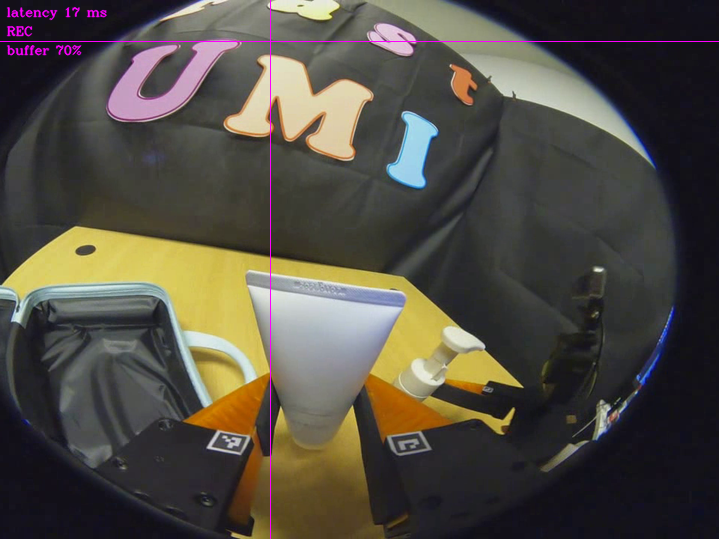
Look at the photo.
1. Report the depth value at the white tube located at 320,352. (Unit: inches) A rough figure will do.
I'd say 3 in.
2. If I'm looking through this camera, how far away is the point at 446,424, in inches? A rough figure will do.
Looks like 3 in.
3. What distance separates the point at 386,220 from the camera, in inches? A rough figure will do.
The camera is 29 in from the point at 386,220.
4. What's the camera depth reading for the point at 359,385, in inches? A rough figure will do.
I'd estimate 4 in.
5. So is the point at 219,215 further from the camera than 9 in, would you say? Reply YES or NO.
YES
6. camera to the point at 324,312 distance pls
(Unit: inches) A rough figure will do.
The camera is 3 in from the point at 324,312.
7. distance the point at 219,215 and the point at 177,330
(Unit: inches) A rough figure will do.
Looks like 16 in.
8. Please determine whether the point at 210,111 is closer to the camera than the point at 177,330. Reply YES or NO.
NO
